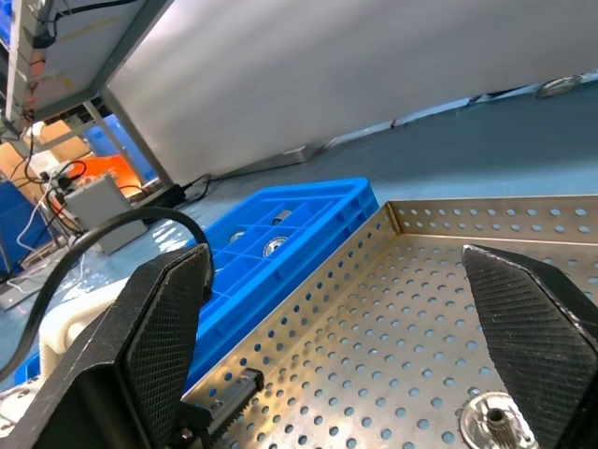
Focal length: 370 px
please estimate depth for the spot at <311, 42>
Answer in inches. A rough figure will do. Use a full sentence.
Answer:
From where the picture was taken, the spot at <311, 42> is about 28 inches away.
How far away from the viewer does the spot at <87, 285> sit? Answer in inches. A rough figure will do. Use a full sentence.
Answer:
Measured from the camera, the spot at <87, 285> is 31 inches away.
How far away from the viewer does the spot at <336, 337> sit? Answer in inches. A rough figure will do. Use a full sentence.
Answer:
From the viewpoint of this photo, the spot at <336, 337> is 11 inches away.
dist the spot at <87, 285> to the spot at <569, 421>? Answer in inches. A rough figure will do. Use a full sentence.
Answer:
The vector from the spot at <87, 285> to the spot at <569, 421> has a length of 35 inches.
